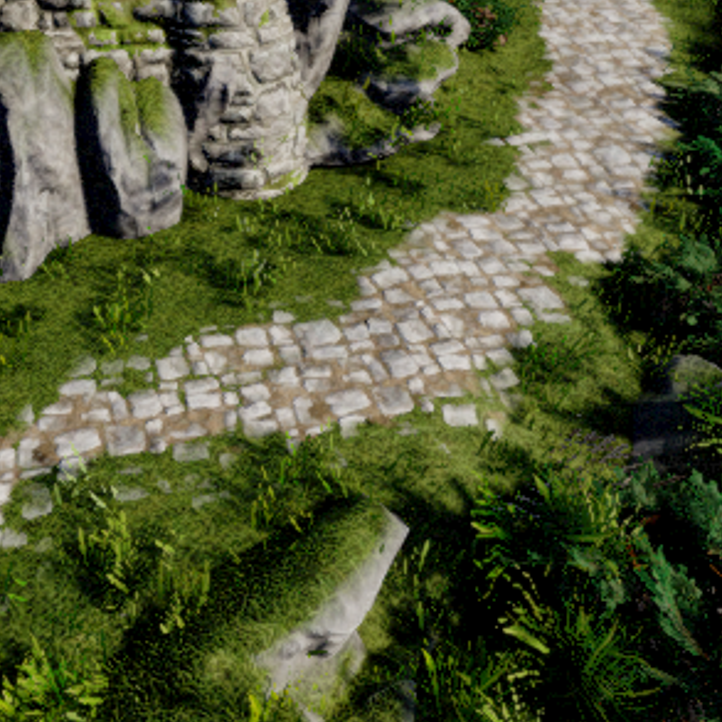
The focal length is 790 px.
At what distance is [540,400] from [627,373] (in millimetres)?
1166

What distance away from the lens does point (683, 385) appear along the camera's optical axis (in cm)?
941

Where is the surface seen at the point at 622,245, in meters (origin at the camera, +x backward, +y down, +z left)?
(-11.35, -1.65, -3.37)

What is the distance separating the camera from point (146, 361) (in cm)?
856

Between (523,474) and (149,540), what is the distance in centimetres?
366

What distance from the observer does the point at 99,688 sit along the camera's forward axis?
6.07 meters

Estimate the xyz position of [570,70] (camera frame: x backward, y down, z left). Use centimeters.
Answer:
(-1452, -529, -371)

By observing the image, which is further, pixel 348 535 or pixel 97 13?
pixel 97 13

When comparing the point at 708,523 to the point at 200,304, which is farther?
the point at 200,304

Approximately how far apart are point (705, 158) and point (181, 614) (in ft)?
33.7

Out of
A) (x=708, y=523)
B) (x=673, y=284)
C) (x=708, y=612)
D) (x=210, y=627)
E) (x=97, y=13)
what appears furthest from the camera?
(x=673, y=284)

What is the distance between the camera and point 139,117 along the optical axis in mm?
9624

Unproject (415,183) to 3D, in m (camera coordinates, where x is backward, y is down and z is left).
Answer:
(-11.36, -2.56, -0.73)

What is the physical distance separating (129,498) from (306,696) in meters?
2.19

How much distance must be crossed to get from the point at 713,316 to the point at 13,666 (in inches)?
331

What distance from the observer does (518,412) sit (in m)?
9.03

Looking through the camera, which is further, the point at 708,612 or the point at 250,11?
the point at 250,11

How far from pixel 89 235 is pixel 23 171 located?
1.39 metres

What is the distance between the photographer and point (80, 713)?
591 centimetres

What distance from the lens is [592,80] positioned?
1431cm

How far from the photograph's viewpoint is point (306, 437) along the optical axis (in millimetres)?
7526

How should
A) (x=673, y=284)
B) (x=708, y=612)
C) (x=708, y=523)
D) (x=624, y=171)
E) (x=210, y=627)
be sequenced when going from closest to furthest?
1. (x=210, y=627)
2. (x=708, y=612)
3. (x=708, y=523)
4. (x=673, y=284)
5. (x=624, y=171)

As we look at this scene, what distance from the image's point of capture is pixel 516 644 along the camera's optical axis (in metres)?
7.51
